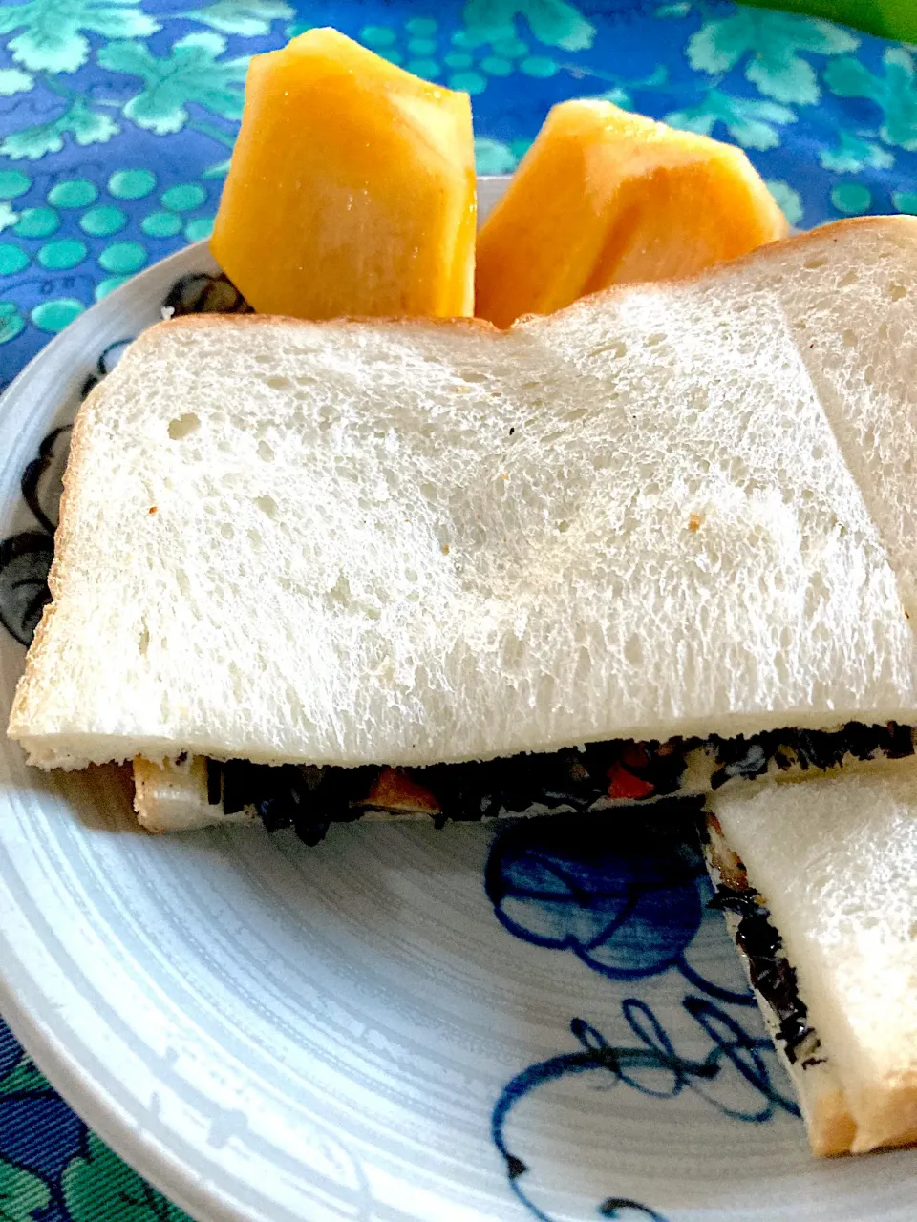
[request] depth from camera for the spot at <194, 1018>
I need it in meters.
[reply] Approximately 0.213 m.
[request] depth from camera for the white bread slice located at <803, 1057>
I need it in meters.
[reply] Approximately 0.220 m.
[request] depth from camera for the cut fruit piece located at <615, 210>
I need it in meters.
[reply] Approximately 0.279 m.
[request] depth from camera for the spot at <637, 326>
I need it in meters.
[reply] Approximately 0.266 m.
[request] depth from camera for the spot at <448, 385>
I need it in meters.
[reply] Approximately 0.261 m.
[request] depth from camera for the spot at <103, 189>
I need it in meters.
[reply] Approximately 0.357 m.
